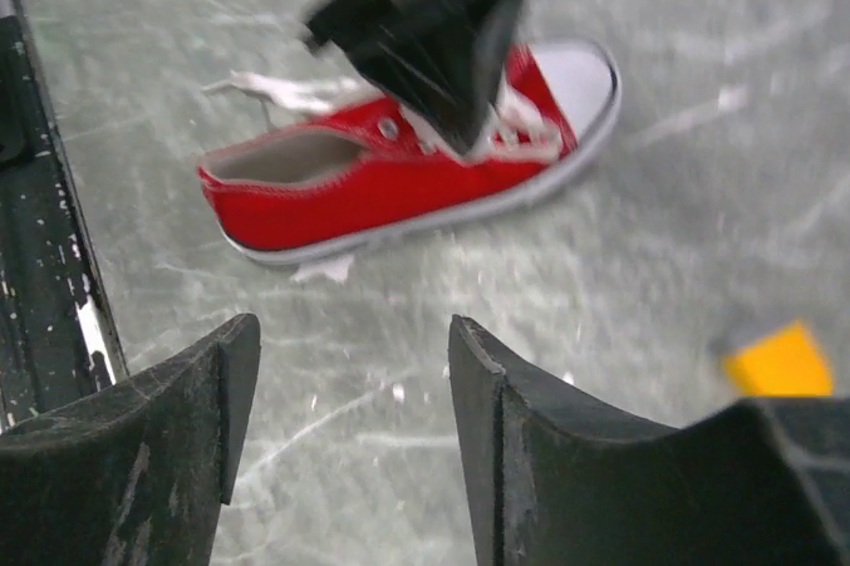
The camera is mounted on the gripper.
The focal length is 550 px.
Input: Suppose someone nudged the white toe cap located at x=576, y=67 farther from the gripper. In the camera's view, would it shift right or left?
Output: right
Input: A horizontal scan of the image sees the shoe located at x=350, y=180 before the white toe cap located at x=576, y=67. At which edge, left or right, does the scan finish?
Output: right
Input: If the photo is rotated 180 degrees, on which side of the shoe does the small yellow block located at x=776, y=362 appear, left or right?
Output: left
